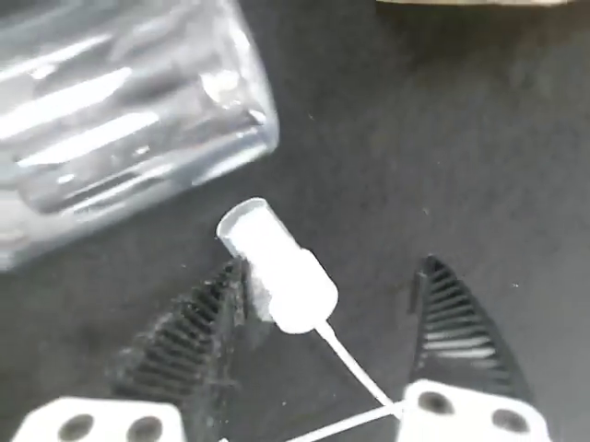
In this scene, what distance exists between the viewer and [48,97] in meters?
0.093

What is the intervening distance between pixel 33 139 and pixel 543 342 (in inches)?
10.46

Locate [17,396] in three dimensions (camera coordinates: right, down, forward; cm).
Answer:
(-8.3, 5.5, 12.7)

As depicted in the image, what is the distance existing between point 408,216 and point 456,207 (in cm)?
2.2

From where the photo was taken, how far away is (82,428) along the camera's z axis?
0.074 metres

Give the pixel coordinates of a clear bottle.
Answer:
[120,110]

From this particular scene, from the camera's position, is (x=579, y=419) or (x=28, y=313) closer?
(x=28, y=313)

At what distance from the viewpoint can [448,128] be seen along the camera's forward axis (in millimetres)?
148

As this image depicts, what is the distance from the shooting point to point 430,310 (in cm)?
10.1

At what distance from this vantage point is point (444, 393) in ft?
0.257

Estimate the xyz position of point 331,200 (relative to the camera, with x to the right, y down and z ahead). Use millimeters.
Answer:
(14, -6, 143)

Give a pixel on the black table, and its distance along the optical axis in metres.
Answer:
(480, 138), 0.156 metres

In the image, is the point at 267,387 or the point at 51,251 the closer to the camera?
the point at 51,251

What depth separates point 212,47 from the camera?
102mm

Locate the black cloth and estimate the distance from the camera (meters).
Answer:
[433, 138], 0.148 meters

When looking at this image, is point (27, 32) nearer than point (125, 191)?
Yes

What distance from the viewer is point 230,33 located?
0.338 ft

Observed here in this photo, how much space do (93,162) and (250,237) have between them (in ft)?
0.156

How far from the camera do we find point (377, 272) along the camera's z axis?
0.546ft

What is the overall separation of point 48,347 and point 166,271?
40 mm
